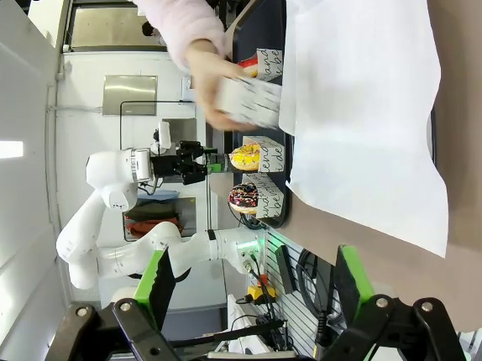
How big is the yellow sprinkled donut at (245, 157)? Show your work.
True size ≈ 4.5 cm
Edges: (245, 145), (245, 170)
Apparent size = 170 - 145 = 25 px
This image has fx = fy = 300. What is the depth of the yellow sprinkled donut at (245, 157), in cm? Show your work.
Depth = focal length · true size / apparent size = 300 · 4.5 / 25 = 54.0 cm
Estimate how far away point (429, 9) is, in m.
0.246
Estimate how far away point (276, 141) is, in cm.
60.6
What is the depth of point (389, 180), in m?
0.315
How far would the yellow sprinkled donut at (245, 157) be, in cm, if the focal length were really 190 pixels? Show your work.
Depth = focal length · true size / apparent size = 190 · 4.5 / 25 = 34.2 cm
